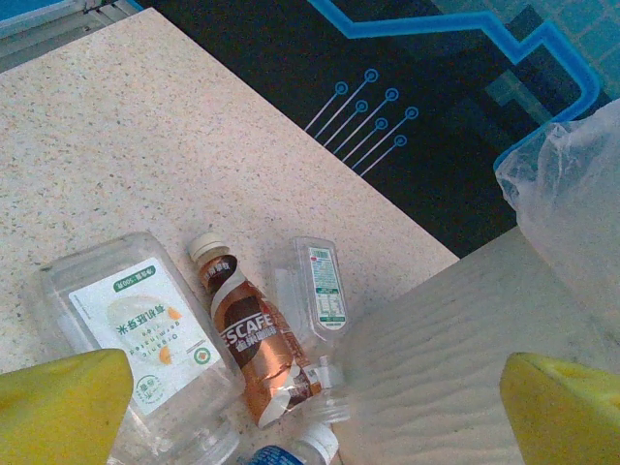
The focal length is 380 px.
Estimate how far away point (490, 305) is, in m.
0.251
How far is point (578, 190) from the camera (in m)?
0.206
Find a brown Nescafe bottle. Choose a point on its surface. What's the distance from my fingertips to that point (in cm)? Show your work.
Where the fingertips would meet: at (315, 370), depth ≈ 9.3 cm
Brown Nescafe bottle: at (255, 331), depth ≈ 28.4 cm
Ahead = object depth − fingertip depth = 28.4 − 9.3 = 19.1 cm
Right of the fingertips ≈ -4.2 cm
Down from the fingertips ≈ 4.1 cm
Total distance = √(ahead² + right² + down²) = √(19.1² + (-4.2)² + 4.1²) = 20.0 cm
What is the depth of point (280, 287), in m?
0.355
